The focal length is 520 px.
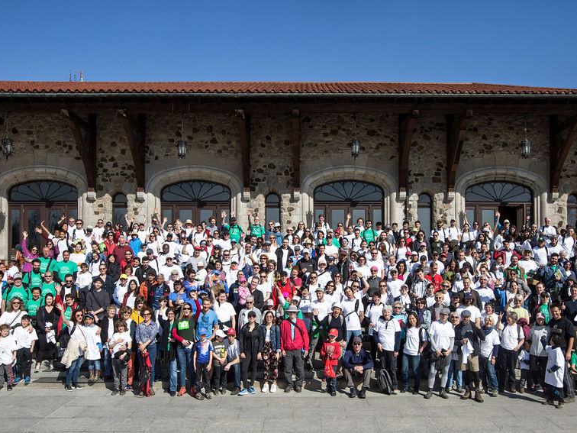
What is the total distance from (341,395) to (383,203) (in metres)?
7.38

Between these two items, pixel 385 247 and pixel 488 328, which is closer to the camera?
pixel 488 328

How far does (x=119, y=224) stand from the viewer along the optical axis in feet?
45.8

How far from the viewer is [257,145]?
46.4 feet

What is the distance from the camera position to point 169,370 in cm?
796

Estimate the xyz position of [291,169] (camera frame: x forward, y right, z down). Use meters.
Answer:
(14.10, 0.08, -1.26)

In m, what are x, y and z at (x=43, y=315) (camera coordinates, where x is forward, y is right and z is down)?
(8.65, -3.96, 1.60)

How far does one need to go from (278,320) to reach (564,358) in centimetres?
419

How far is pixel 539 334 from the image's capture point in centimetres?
761

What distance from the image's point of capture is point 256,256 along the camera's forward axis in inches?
417

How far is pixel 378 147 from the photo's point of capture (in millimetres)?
14061

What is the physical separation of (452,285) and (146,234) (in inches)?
271

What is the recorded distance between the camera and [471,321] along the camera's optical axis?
780 centimetres

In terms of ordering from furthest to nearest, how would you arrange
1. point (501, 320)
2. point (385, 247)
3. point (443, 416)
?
point (385, 247), point (501, 320), point (443, 416)

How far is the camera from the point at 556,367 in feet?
23.2

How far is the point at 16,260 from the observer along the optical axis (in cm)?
1045

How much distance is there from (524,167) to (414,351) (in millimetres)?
8253

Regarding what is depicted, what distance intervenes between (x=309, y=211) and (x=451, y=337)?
6.98 meters

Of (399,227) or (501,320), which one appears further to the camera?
(399,227)

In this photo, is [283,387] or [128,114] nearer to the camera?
[283,387]

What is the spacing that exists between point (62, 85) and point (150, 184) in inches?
155

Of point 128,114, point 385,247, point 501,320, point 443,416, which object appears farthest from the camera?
point 128,114

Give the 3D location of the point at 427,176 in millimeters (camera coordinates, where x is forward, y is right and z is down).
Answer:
(13918, 3773, -1075)
